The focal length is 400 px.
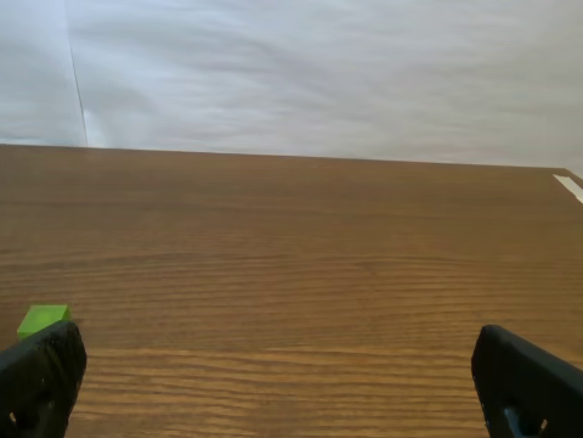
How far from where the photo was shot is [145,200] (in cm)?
48.0

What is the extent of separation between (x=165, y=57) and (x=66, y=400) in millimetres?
531

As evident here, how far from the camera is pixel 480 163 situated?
66.7 cm

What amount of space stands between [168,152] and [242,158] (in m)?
0.113

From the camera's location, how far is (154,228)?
1.419 ft

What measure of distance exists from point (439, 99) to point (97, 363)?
0.560 metres

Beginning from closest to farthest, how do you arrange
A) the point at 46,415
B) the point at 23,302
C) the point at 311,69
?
1. the point at 46,415
2. the point at 23,302
3. the point at 311,69

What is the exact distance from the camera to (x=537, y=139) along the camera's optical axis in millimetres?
652

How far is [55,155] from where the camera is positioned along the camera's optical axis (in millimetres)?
563

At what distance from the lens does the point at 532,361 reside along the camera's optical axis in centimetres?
7.5

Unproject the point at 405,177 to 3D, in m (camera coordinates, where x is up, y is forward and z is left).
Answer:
(0.063, 0.606, -0.171)

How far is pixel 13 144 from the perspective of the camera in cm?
58.4

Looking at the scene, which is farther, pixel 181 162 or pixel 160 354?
pixel 181 162

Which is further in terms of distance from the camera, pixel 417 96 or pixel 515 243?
pixel 417 96

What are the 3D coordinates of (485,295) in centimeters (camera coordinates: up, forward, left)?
(-7.4, 39.0, -18.8)

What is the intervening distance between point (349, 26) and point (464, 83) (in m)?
0.194

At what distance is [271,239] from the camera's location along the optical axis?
438mm

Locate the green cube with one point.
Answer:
(44, 319)
